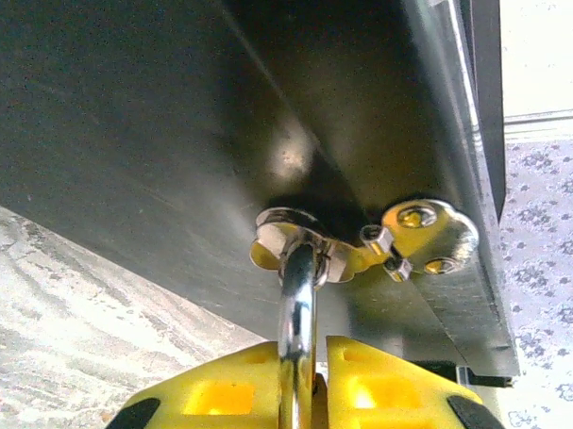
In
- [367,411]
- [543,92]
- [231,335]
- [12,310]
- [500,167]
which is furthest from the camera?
[543,92]

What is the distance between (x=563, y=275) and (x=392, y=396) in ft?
2.297

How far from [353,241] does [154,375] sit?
0.114 metres

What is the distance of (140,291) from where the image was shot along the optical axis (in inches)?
5.56

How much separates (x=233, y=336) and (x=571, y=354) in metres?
0.619

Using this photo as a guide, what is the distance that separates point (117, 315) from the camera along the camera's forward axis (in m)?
0.134

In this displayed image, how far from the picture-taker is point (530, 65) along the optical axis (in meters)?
0.615

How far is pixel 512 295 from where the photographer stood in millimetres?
632

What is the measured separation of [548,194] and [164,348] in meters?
0.749

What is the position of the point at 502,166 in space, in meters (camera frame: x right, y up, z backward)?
(0.289, 0.064, -0.486)

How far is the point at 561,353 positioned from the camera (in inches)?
22.17

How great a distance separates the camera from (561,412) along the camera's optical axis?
53.4 cm

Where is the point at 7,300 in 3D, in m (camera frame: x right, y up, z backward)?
(-0.081, -0.025, -0.107)

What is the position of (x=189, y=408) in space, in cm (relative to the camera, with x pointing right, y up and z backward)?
(-1.6, -3.2, -6.1)

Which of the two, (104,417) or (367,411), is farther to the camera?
(104,417)

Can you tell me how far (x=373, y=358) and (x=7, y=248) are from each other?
10.5 cm

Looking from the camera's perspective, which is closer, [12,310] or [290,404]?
[290,404]

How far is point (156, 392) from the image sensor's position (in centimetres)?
6.5

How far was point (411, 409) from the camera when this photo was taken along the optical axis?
57 mm

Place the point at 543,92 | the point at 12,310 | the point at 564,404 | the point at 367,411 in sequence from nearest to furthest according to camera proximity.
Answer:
the point at 367,411
the point at 12,310
the point at 564,404
the point at 543,92

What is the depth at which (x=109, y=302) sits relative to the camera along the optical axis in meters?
0.131

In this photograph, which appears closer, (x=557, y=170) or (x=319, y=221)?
(x=319, y=221)

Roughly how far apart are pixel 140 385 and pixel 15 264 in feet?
0.213
